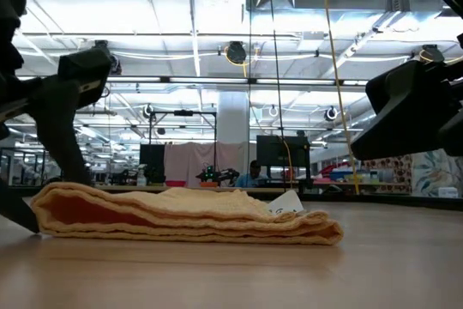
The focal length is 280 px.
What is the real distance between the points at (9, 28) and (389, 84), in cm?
24.6
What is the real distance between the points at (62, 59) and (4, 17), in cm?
6.2
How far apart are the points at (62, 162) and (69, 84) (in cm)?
5.5
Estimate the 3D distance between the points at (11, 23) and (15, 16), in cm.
1.2
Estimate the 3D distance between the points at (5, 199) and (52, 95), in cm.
7.1
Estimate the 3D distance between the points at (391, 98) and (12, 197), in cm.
24.6
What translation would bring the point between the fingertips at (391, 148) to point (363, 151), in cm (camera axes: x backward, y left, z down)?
-2.6, -0.1, 0.1
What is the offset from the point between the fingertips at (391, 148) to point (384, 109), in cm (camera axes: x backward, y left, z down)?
-4.2, -2.4, -2.6
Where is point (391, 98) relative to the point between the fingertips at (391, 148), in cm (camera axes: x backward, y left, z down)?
-5.1, -3.5, -3.4
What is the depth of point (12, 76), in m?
0.190
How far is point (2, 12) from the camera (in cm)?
13.9
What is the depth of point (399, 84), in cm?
18.5
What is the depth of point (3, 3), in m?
0.141
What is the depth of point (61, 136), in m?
0.189
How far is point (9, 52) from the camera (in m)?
0.180
